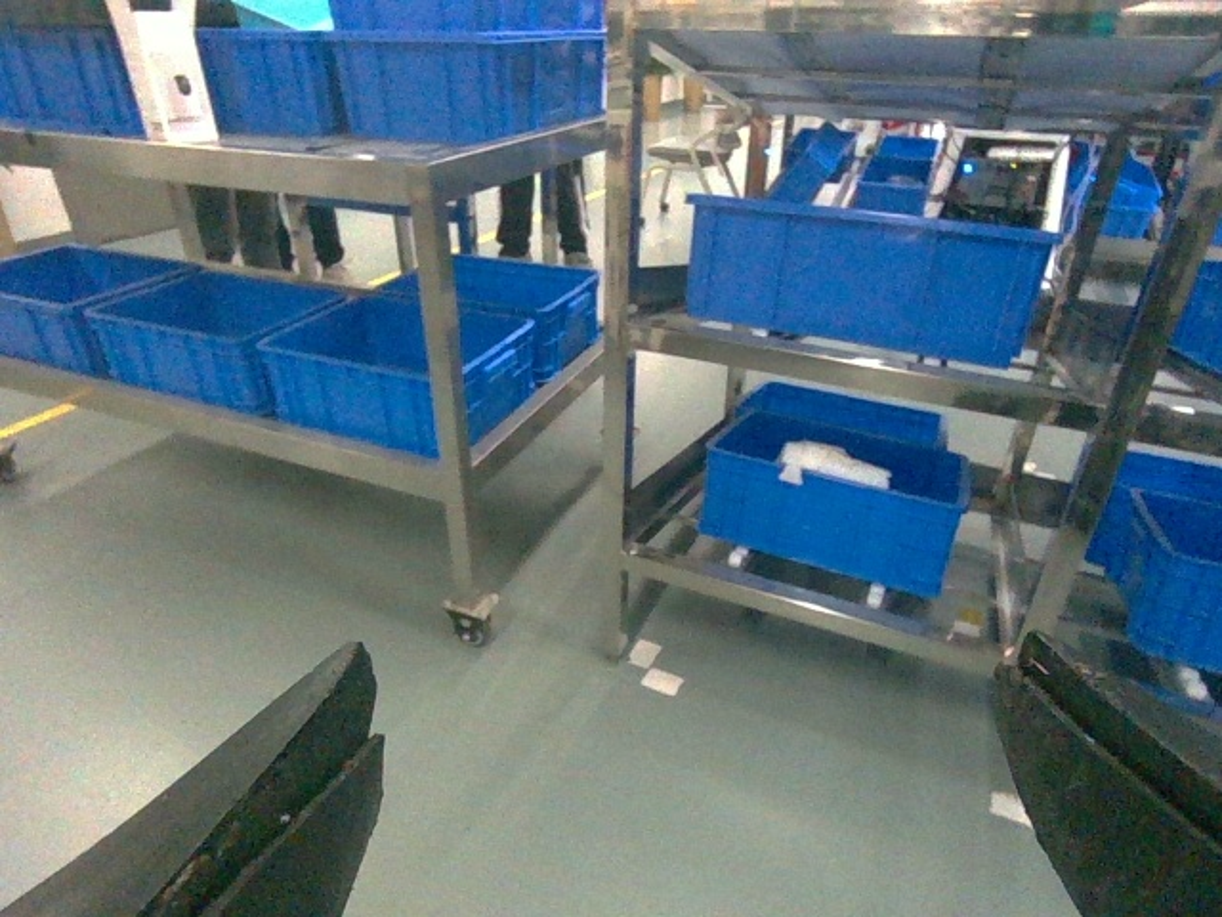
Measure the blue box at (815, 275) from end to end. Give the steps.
Real size: about 45.2 cm
Edge pixels: (692, 261), (1035, 300)
Apparent size = sqrt((1035 - 692)^2 + (300 - 261)^2) = 345 px
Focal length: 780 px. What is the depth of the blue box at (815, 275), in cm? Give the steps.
Depth = focal length * real size / apparent size = 780 * 45.2 / 345 = 102.2 cm
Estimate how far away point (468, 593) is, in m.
1.448
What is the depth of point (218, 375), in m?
1.492
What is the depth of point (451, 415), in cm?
125.3
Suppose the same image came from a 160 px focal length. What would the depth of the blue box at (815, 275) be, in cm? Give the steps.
Depth = focal length * real size / apparent size = 160 * 45.2 / 345 = 21.0 cm
